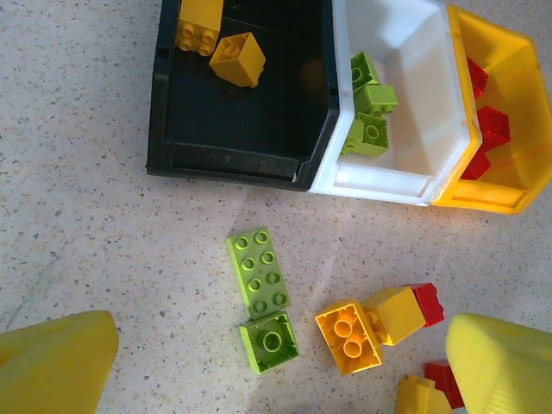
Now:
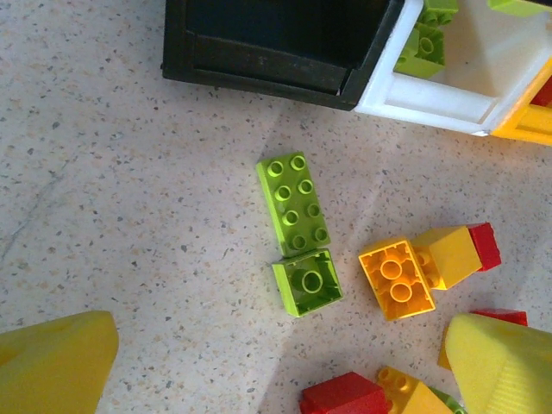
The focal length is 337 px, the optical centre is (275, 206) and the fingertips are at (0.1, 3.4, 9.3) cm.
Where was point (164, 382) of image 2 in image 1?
out of view
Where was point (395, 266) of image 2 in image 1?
[346, 326]
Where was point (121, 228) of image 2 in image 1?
[108, 299]
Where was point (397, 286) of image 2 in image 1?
[349, 343]
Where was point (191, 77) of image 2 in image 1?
[170, 172]
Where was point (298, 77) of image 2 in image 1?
[259, 169]
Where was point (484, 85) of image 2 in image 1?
[422, 164]
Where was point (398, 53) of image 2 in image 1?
[340, 147]
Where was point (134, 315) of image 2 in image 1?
[117, 375]
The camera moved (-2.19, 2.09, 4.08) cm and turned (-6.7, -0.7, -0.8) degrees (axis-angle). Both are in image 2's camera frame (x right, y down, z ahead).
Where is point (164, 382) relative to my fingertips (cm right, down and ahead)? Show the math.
Match in image 1: out of view, so can't triangulate
Depth ≈ 18.2 cm
Right of the camera = (x − centre x) × depth / focal length = (164 − 275) × 18.2 / 337 = -6.0 cm
Down from the camera = (y − centre y) × depth / focal length = (382 − 206) × 18.2 / 337 = 9.5 cm
Offset = (right, down, depth) − fingertips = (-6.0, 9.5, 18.2) − (0.1, 3.4, 9.3) = (-6.1, 6.1, 8.9) cm
Between the fingers? no
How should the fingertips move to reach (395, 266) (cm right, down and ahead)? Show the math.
Match in image 1: (346, 326)
Lens distortion: small
Without the rotation = (346, 326) rotated by (6.7, 0.7, 0.8) degrees = (346, 284)
Disparity in x = 346 − 395 = -49 px
Pixels from centre = 346 − 275 = 71 px
Depth = (focal length × move right − pixels from centre × move ahead) / disparity = (337 × (-2.19) − 71 × 4.08) / (-49) = (-738.03 − 289.68) / (-49) = -1027.71 / (-49) = 21.0 cm
Right of the camera = (x − centre x) × depth / focal length = (395 − 275) × 21.0 / 337 = 7.5 cm
Down from the camera = (y − centre y) × depth / focal length = (266 − 206) × 21.0 / 337 = 3.7 cm
Offset = (right, down, depth) − fingertips = (7.5, 3.7, 21.0) − (0.1, 3.4, 9.3) = (7.4, 0.3, 11.7) cm
Between the fingers? no
